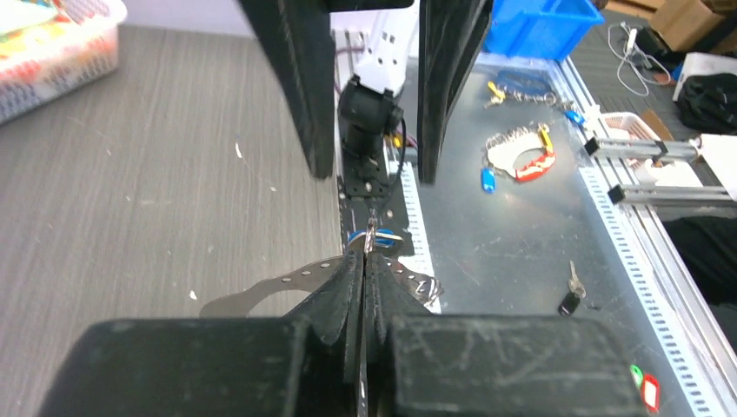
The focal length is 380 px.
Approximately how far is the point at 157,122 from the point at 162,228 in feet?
0.626

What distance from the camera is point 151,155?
21.72 inches

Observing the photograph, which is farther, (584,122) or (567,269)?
(584,122)

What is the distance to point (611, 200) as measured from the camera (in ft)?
2.242

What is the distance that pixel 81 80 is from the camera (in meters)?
0.575

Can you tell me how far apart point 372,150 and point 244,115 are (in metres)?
0.224

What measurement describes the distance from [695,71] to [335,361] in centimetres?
328.1

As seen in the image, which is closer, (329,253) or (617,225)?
(329,253)

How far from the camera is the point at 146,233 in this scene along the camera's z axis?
49.0cm

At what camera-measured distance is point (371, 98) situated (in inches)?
19.78

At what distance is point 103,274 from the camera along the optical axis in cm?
45.4

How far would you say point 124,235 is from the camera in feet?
1.585

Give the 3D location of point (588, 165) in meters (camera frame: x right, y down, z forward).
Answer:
(0.426, -0.088, 0.721)

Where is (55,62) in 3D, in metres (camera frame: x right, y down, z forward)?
(-0.436, -0.206, 0.517)

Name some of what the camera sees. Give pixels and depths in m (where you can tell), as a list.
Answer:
- blue bin (539, 26): 0.792 m
- grey dotted band (287, 280)
- blue-headed key (380, 234)

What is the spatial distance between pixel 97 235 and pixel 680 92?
316.9 centimetres

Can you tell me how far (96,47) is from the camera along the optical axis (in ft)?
1.808

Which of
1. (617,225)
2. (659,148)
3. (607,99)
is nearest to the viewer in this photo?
(617,225)
